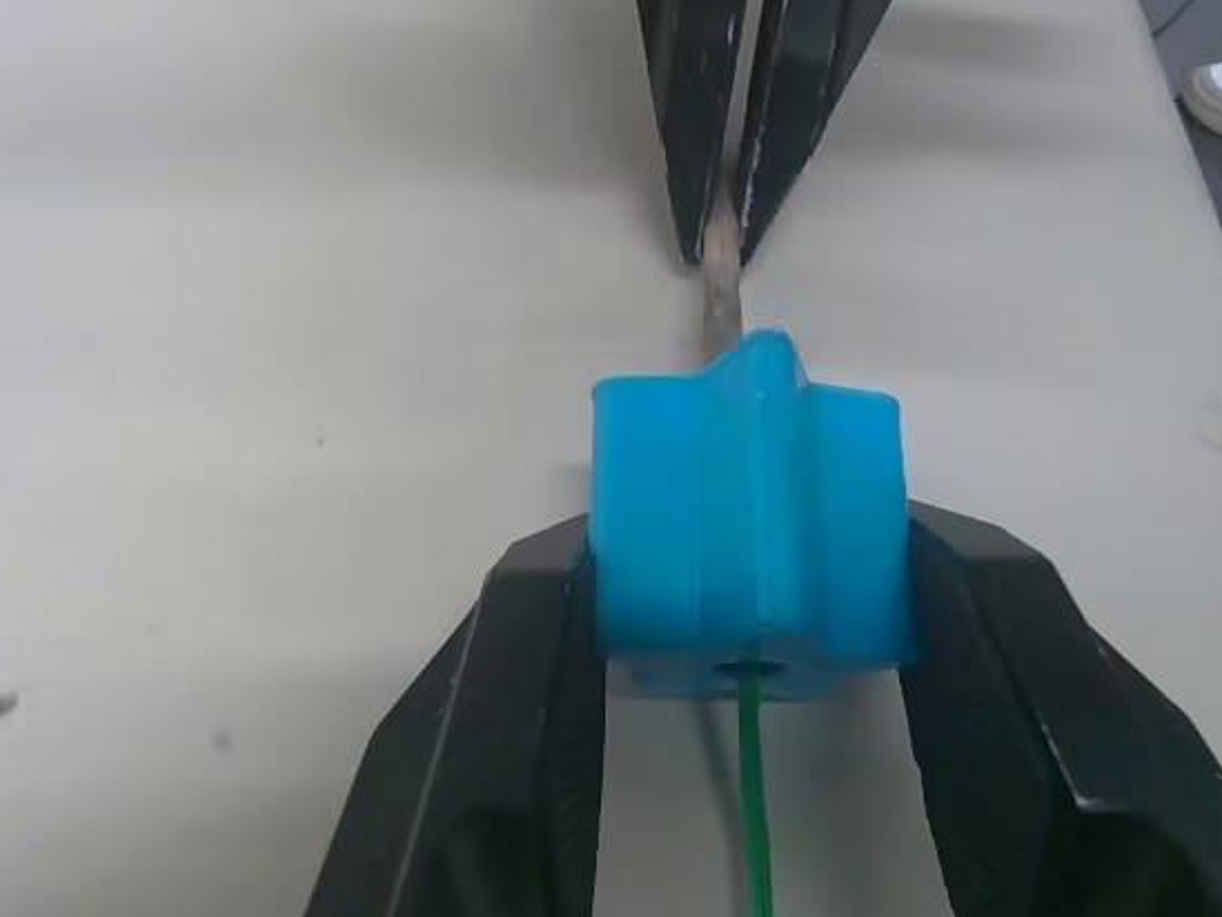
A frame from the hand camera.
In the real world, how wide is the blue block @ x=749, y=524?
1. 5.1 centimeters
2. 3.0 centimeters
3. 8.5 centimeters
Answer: 2
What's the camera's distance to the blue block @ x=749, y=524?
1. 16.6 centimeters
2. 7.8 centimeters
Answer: 2
